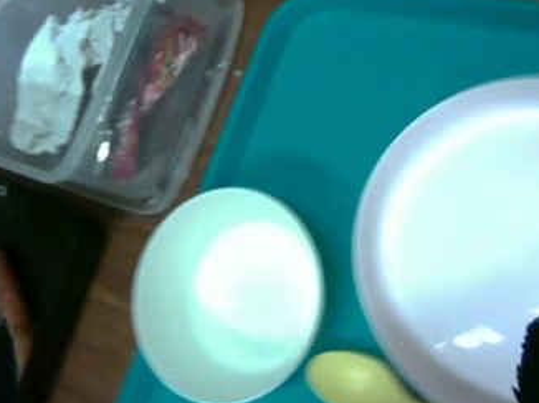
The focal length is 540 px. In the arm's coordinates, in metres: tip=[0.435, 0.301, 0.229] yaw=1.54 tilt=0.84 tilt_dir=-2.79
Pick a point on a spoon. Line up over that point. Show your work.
Spoon: pixel (354, 382)
Where the gripper would land: (424, 338)
Gap right in the picture ≈ -0.038 m
Gap up in the picture ≈ -0.023 m
Picture right, in the arm's axes = (cos(yaw), sin(yaw)) = (cos(1.54), sin(1.54)) = (0.031, 1.000)
Picture up, in the arm's axes = (-sin(yaw), cos(yaw)) = (-1.000, 0.031)
Move = gap right · picture right + gap up · picture up = -0.038 · (0.031, 1.000) + (-0.023) · (-1.000, 0.031) = (0.022, -0.039) m
New position = tip + move = (0.435, 0.301) + (0.022, -0.039) = (0.457, 0.262) m
Distance to move = √(0.022² + (-0.039)²) = 0.045 m
Lined up before moving (within 0.02 m)? 0.045 ≥ 0.02, so no
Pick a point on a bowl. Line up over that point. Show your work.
Bowl: pixel (228, 274)
Where the gripper would land: (424, 338)
Gap right in the picture ≈ -0.118 m
Gap up in the picture ≈ 0.036 m
Picture right, in the arm's axes = (cos(yaw), sin(yaw)) = (cos(1.54), sin(1.54)) = (0.031, 1.000)
Picture up, in the arm's axes = (-sin(yaw), cos(yaw)) = (-1.000, 0.031)
Move = gap right · picture right + gap up · picture up = -0.118 · (0.031, 1.000) + 0.036 · (-1.000, 0.031) = (-0.040, -0.117) m
New position = tip + move = (0.435, 0.301) + (-0.040, -0.117) = (0.395, 0.184) m
Distance to move = √((-0.040)² + (-0.117)²) = 0.124 m
Lined up before moving (within 0.02 m)? 0.124 ≥ 0.02, so no
